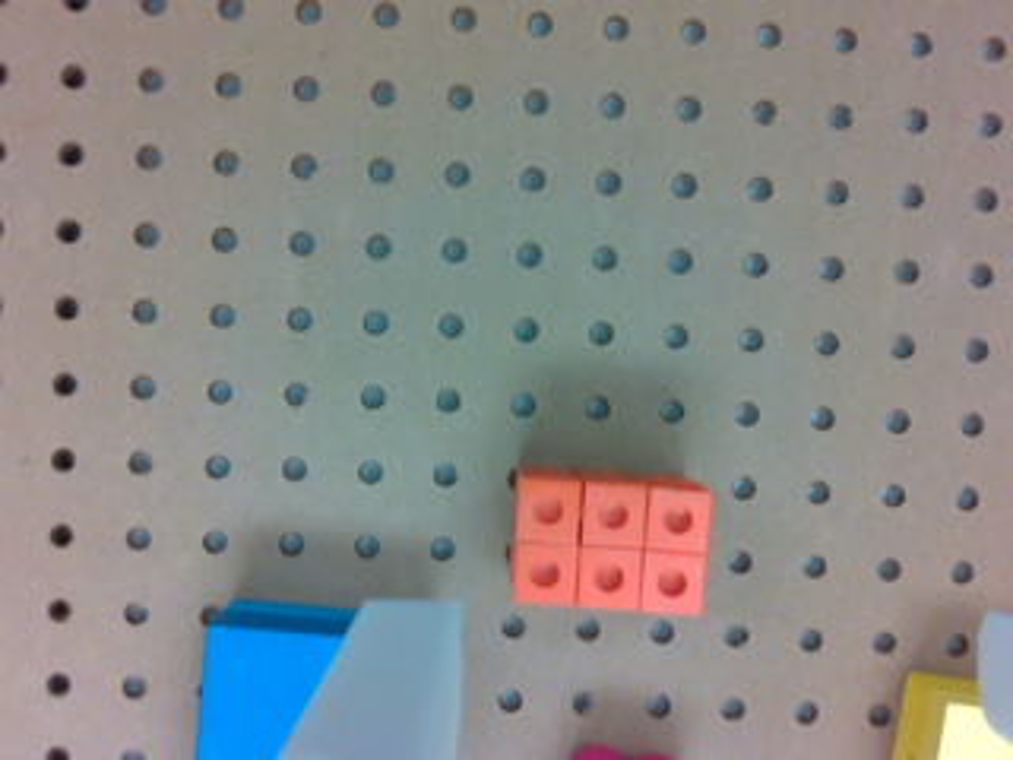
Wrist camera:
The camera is 32.0 cm above the tabletop.
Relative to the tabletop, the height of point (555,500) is 3.5 cm.
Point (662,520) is 3.8 cm above the tabletop.
